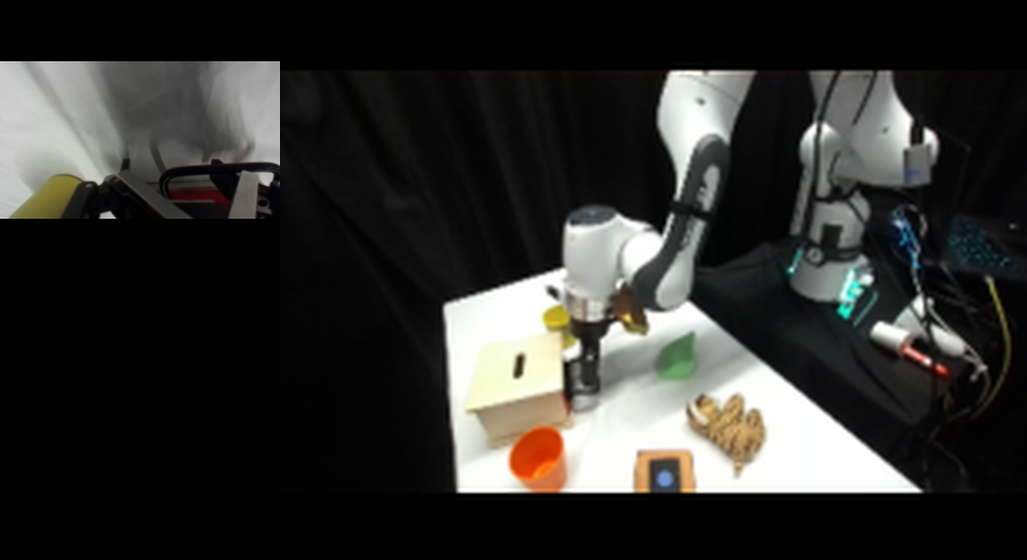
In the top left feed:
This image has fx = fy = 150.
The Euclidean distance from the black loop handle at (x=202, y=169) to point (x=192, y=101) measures 6 cm.
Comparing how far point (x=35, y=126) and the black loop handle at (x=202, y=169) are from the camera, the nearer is the black loop handle at (x=202, y=169).
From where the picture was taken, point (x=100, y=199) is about 10 cm away.
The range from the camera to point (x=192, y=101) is 15 cm.
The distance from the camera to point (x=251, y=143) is 16 cm.
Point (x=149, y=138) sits 16 cm from the camera.
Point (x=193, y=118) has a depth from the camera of 15 cm.
